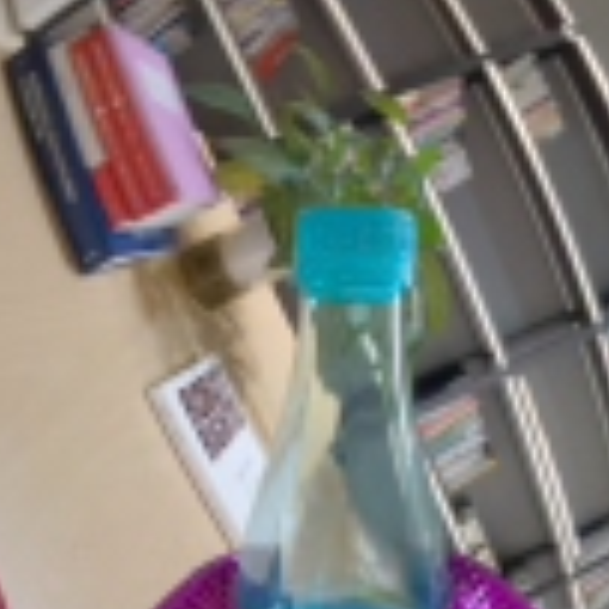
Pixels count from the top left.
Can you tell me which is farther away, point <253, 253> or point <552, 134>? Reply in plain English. Comparing point <253, 253> with point <552, 134>, the object at greater depth is point <552, 134>.
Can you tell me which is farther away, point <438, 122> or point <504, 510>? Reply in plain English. Comparing point <438, 122> with point <504, 510>, the object at greater depth is point <504, 510>.
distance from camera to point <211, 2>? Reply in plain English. Measured from the camera, point <211, 2> is 179 centimetres away.
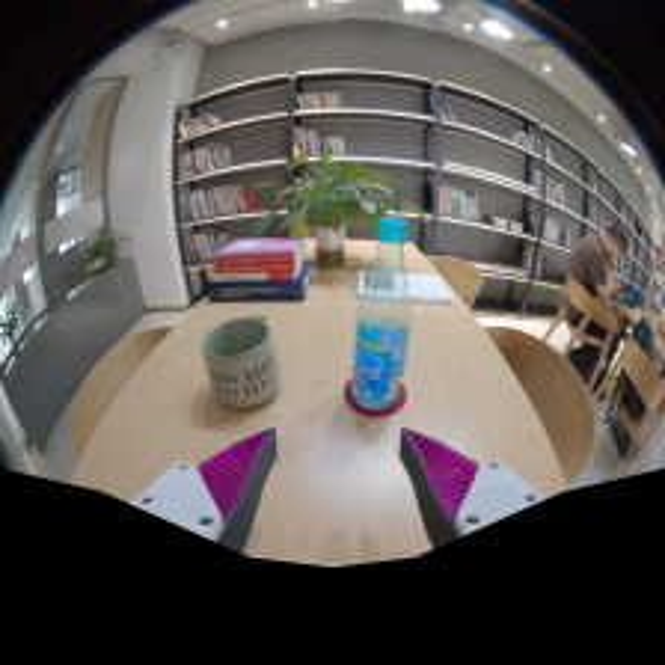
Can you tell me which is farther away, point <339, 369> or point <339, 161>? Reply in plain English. Comparing point <339, 369> with point <339, 161>, the object at greater depth is point <339, 161>.
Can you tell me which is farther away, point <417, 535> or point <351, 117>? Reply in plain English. Comparing point <417, 535> with point <351, 117>, the object at greater depth is point <351, 117>.
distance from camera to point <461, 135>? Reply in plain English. Measured from the camera, point <461, 135> is 151 centimetres away.
